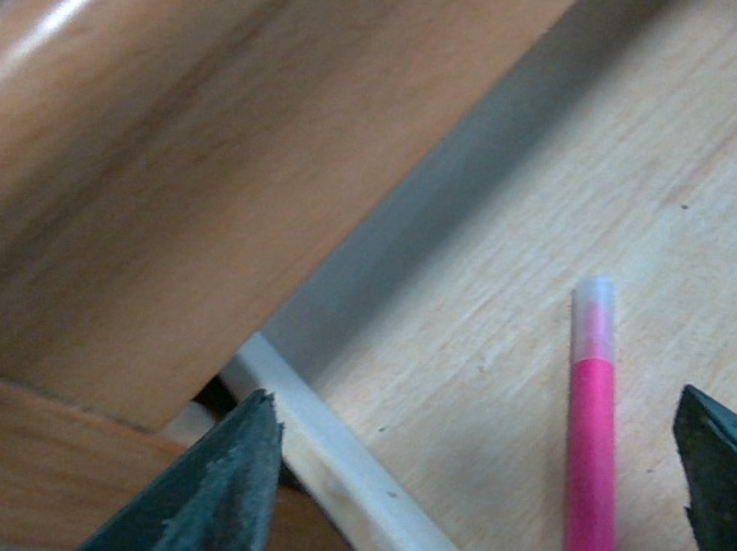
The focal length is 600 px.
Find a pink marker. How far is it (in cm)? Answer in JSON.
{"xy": [590, 505], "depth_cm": 20.4}
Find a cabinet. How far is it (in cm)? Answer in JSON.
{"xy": [79, 17], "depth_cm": 8.3}
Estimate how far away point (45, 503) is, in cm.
13.5
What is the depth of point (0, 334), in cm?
10.4
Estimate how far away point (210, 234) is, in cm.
12.8
